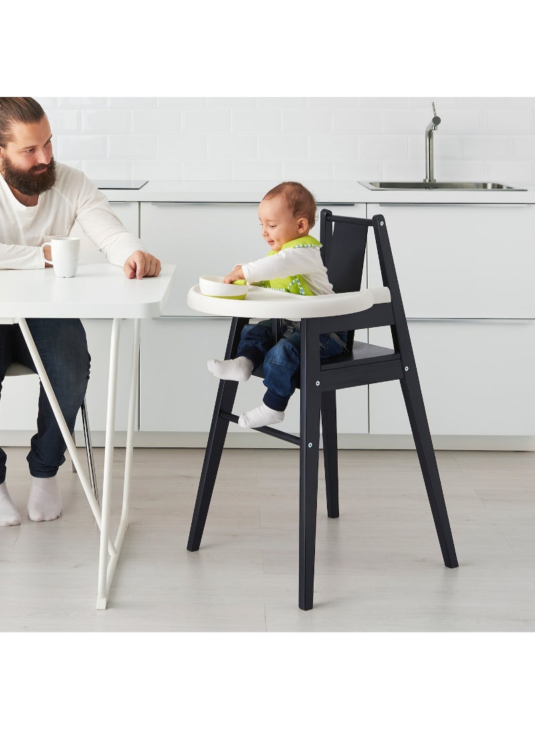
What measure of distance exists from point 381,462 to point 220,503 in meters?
0.72

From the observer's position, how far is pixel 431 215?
3.12 m

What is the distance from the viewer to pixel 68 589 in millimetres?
2176

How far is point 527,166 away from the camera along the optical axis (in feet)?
12.2

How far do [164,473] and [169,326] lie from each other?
0.55 metres

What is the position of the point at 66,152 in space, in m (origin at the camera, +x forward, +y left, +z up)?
(3.66, 0.85, 0.90)

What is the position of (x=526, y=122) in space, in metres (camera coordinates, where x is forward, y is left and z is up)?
(3.68, -1.11, 1.04)

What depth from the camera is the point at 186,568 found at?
7.58 feet

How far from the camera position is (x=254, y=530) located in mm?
2568

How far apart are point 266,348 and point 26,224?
80cm

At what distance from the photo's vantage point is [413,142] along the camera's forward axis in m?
3.70

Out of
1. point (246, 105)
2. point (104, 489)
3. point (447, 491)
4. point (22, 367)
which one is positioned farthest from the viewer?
point (246, 105)

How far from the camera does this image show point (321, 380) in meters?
2.03

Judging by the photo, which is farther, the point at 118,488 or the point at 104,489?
the point at 118,488

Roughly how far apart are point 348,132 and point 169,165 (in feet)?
2.55

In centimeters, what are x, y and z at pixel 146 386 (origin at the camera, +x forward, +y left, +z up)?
(322, 45, -8)

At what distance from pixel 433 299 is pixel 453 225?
0.28m

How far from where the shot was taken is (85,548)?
242 centimetres

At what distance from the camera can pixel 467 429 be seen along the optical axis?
10.7 feet

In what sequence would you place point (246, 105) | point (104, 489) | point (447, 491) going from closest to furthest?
1. point (104, 489)
2. point (447, 491)
3. point (246, 105)

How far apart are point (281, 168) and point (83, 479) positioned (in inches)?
81.0

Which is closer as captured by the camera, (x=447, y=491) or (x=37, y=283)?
(x=37, y=283)

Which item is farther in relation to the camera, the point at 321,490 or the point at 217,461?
the point at 321,490
